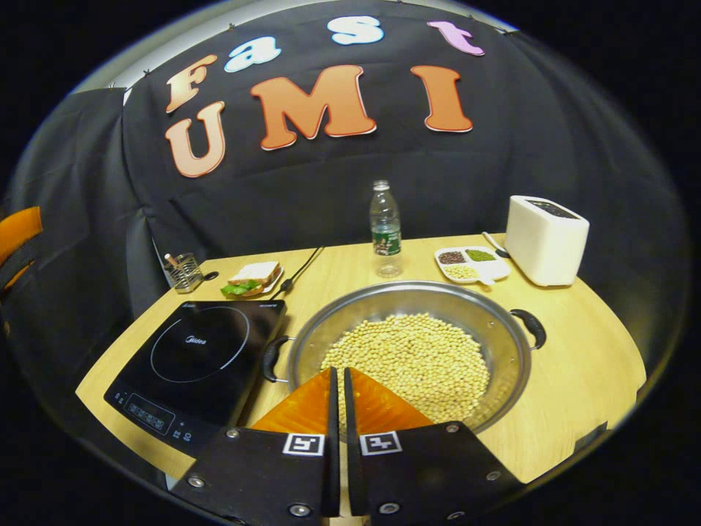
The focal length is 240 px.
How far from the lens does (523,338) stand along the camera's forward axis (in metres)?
0.189

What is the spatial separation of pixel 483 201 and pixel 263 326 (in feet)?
2.392

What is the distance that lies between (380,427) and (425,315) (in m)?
0.279

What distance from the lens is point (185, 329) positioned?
12.50 inches

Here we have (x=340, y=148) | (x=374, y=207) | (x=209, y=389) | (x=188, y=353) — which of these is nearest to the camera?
(x=209, y=389)

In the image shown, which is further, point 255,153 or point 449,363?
point 255,153

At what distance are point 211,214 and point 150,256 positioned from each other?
352mm

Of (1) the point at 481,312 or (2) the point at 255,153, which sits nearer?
(1) the point at 481,312

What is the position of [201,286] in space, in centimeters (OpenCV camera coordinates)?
(-40.6, 7.0, 54.5)

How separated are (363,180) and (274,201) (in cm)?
29.6

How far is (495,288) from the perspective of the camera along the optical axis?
1.287 ft

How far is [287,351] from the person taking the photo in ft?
1.108

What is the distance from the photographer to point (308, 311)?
429mm

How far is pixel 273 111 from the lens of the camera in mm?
556

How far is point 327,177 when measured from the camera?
668 millimetres

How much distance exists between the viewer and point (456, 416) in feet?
0.576

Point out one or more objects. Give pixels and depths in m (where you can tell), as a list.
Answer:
- wide steel two-handled pot [410,350]: 0.284 m
- white toaster [545,239]
- plate [274,282]: 0.520 m
- clear plastic water bottle [385,227]
- white divided dish [472,263]: 0.464 m

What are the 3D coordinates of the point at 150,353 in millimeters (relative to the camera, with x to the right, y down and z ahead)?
(-328, 170, 251)
